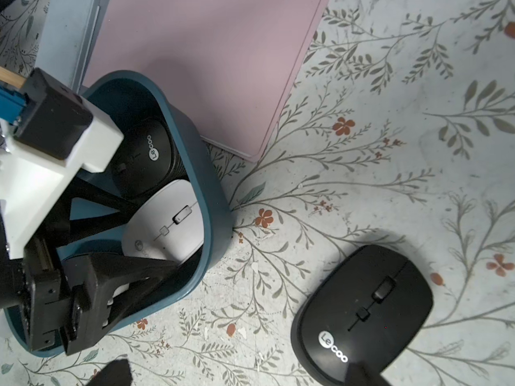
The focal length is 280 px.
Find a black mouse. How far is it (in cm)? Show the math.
Location: (360, 319)
Opposite edges: (308, 373), (412, 263)
Span in pixels = √((412 − 308)² + (373 − 263)²) = 151 px
True span ≈ 9.4 cm
Distance = focal length × true span ÷ span in pixels = 280 × 9.4 ÷ 151 = 17.4 cm
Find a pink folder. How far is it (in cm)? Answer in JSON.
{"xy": [215, 35], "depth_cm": 26.0}
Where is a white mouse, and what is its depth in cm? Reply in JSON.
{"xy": [163, 234], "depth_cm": 22.0}
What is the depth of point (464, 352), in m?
0.170
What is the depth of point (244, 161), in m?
0.245
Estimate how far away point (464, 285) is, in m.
0.172
